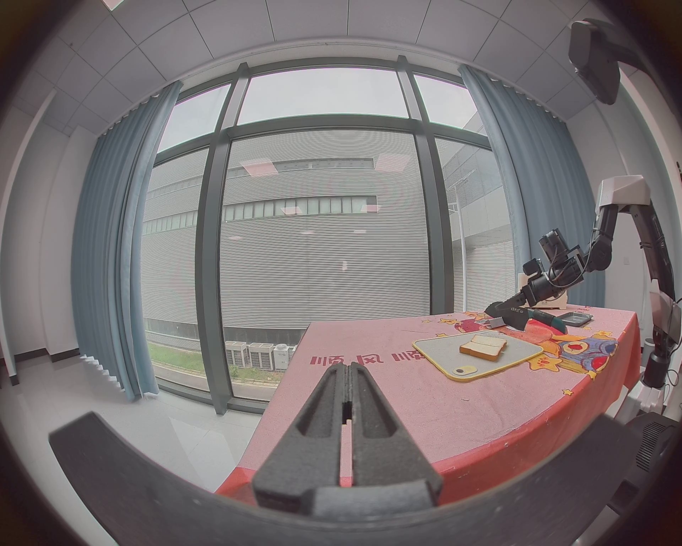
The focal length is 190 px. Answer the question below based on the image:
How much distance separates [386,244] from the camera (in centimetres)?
115.2

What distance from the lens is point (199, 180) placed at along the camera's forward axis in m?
1.082

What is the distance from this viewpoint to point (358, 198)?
3.777 ft

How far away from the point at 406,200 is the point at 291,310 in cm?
104.5

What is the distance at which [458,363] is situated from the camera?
0.289 m

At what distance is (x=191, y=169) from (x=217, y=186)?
0.373 meters

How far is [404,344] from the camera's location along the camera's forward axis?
1.395ft

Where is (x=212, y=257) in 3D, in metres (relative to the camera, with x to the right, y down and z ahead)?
(-0.832, -0.094, 1.050)

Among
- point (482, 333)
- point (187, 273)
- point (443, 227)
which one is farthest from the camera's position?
point (187, 273)

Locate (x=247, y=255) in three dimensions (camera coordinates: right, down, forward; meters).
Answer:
(-0.614, -0.107, 1.137)

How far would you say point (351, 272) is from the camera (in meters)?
1.145

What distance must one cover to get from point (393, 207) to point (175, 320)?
1767 mm

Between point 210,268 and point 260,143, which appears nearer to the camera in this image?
point 210,268

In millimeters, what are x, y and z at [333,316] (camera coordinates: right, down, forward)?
(-46, 280, 1141)

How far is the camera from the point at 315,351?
16.09 inches

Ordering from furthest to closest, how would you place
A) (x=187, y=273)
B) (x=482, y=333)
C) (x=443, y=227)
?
(x=187, y=273) > (x=443, y=227) > (x=482, y=333)

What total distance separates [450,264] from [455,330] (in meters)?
0.618

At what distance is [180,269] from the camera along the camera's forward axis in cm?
108.2

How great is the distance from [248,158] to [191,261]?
0.848m

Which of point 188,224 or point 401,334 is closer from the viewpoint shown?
point 401,334

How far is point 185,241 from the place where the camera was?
1.085 metres

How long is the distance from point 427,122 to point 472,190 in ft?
1.960
